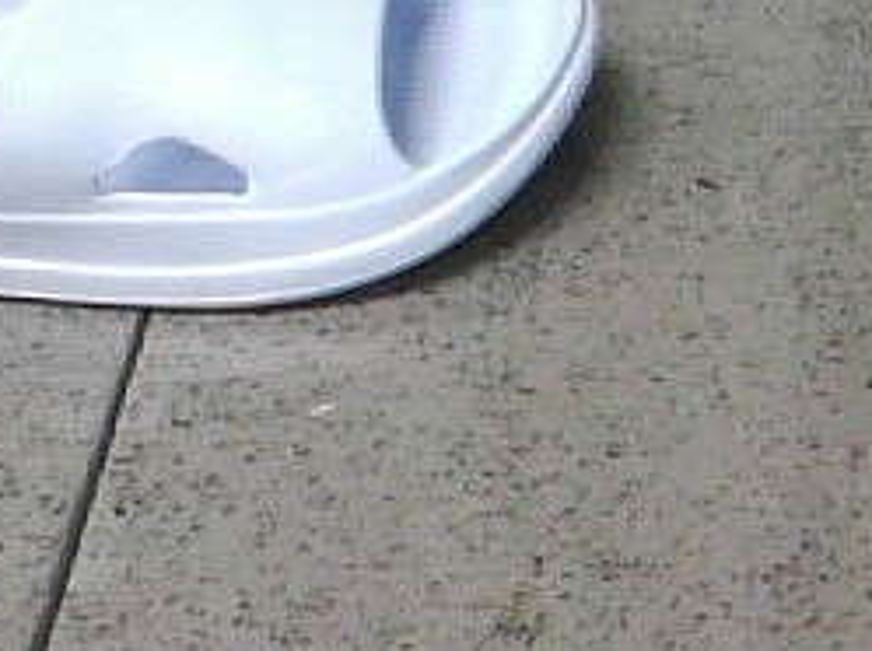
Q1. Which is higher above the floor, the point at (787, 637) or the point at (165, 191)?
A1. point at (165, 191)

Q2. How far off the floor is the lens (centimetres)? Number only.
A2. 24.6

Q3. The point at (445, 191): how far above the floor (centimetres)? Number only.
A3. 2.1

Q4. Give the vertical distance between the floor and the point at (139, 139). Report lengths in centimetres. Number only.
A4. 3.7

